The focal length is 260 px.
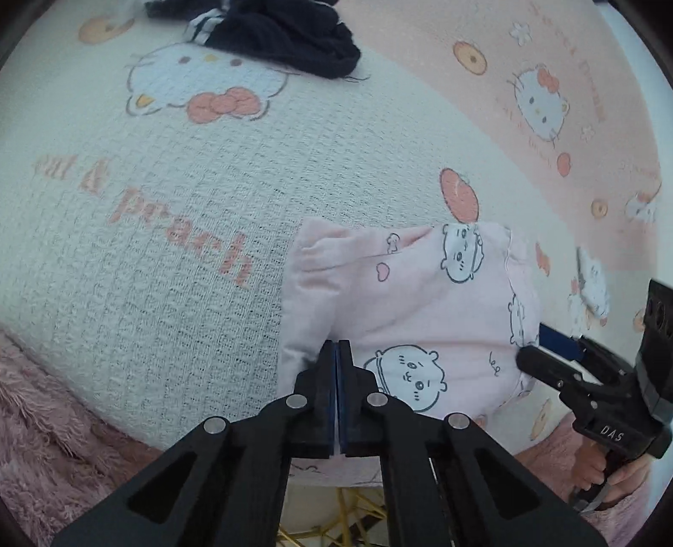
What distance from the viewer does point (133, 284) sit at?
11.0 cm

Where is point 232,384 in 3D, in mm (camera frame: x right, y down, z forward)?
(-55, 58, 123)

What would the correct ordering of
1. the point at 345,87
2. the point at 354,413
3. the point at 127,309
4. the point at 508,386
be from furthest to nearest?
the point at 345,87 > the point at 508,386 > the point at 127,309 > the point at 354,413

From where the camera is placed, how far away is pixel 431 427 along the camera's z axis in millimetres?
67

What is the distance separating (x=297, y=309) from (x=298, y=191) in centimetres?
8.1

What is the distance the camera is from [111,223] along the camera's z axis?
0.355 feet

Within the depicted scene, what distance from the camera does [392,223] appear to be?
0.603ft

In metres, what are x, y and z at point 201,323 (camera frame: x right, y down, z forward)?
(-0.070, 0.026, 0.123)

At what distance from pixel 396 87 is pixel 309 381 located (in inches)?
11.40

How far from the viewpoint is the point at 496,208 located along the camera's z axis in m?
0.26

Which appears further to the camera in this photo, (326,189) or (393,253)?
(326,189)

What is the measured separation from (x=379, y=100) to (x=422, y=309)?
20.0cm

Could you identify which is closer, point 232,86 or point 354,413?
point 354,413

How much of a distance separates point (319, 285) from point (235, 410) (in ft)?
0.27

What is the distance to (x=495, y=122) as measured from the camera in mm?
318

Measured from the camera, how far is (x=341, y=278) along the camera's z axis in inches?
4.70

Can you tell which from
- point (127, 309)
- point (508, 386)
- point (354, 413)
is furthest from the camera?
point (508, 386)

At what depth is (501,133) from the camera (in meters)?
0.32

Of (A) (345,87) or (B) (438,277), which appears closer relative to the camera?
(B) (438,277)

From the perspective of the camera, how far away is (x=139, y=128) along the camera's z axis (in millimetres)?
121

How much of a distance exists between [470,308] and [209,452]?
0.14 metres

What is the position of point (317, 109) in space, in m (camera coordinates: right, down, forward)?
(-0.014, -0.129, 0.180)
